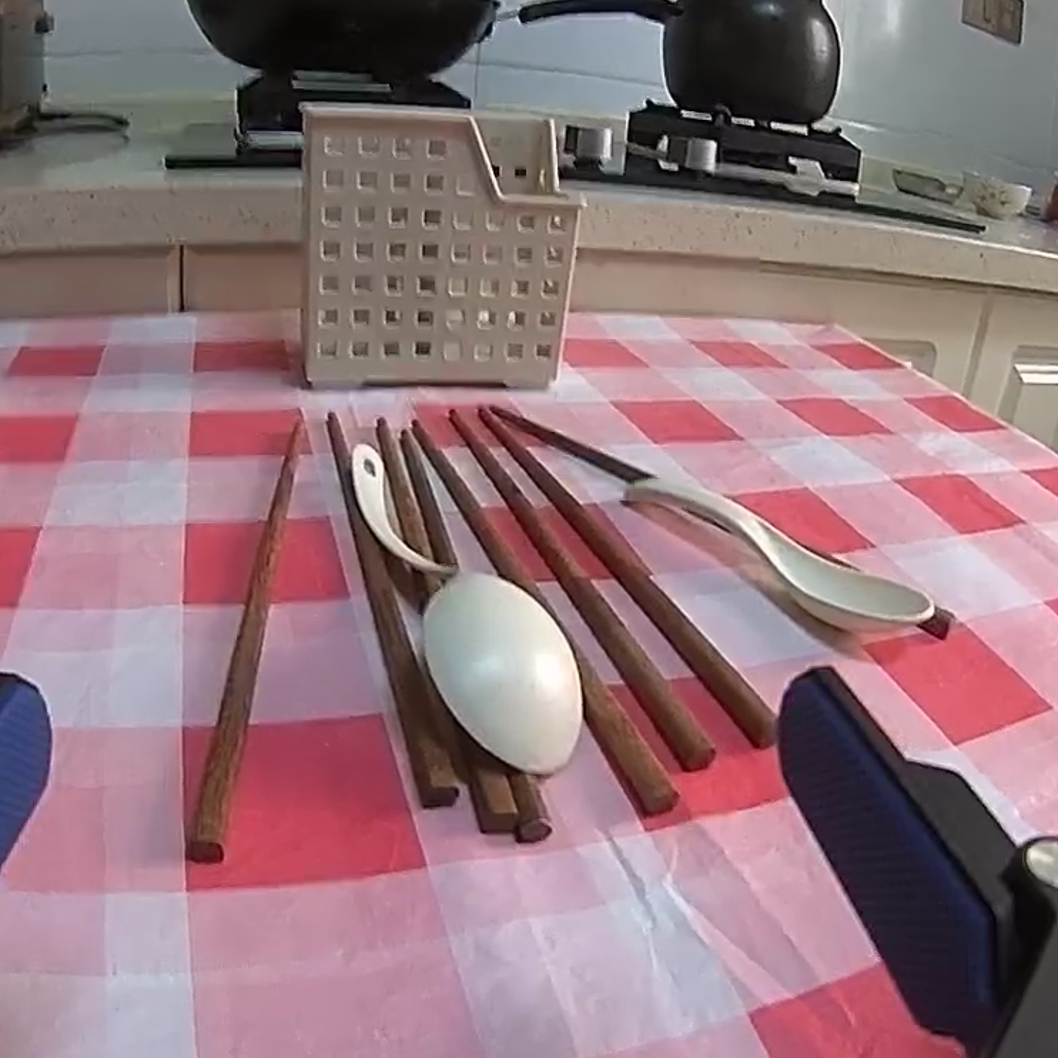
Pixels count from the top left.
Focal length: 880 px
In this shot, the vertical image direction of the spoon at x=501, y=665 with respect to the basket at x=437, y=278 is down.
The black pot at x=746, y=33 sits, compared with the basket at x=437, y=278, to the right in the photo.
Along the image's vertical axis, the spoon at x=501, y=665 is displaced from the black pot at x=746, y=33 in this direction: down.
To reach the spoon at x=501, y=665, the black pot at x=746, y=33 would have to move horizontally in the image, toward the left.
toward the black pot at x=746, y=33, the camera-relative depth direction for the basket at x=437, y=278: farther
